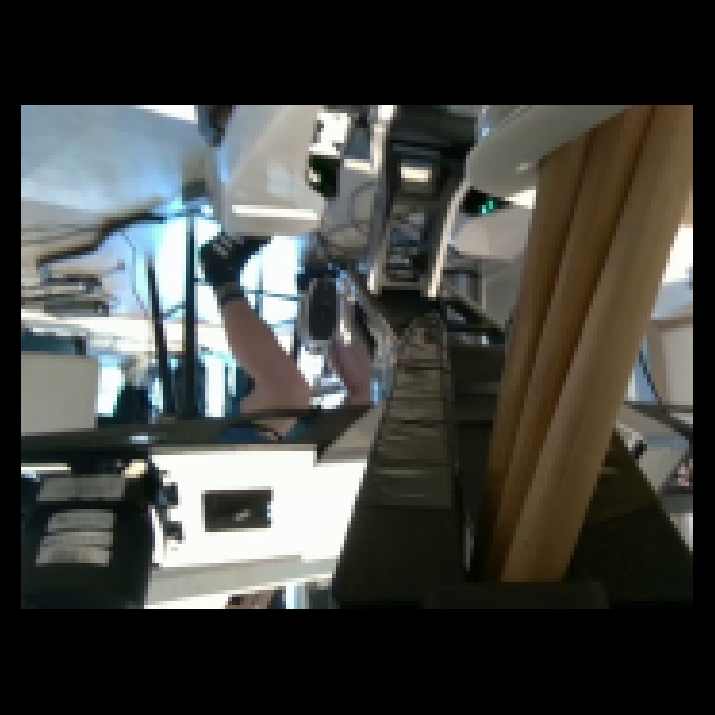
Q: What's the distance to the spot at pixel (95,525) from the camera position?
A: 37.4 cm
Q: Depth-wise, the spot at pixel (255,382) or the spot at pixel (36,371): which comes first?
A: The spot at pixel (255,382)
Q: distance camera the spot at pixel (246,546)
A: 46.6 cm
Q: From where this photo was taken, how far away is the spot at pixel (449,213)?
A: 73.5 cm
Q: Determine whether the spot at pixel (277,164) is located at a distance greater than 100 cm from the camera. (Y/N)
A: N
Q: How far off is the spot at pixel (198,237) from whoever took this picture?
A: 142.3 cm
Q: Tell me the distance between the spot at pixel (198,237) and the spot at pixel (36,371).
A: 120.1 cm
